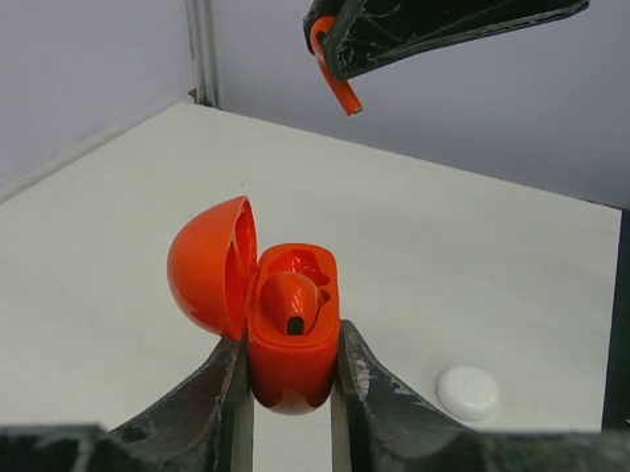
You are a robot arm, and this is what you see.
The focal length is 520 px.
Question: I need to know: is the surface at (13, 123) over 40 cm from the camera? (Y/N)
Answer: Y

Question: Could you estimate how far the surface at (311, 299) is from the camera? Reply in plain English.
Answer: Estimated at 11.2 cm.

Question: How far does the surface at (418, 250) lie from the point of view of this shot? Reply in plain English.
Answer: Close to 58.8 cm.

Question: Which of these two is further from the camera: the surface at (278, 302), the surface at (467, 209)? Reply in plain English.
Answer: It's the surface at (467, 209).

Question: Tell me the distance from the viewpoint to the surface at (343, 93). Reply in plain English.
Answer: Roughly 17.2 cm.

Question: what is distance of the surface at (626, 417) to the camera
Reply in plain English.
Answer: The camera is 42.6 cm from the surface at (626, 417).

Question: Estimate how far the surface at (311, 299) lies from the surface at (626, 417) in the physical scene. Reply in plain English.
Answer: Approximately 43.0 cm.

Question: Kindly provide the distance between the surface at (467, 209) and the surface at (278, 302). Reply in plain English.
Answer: Looks like 58.4 cm.

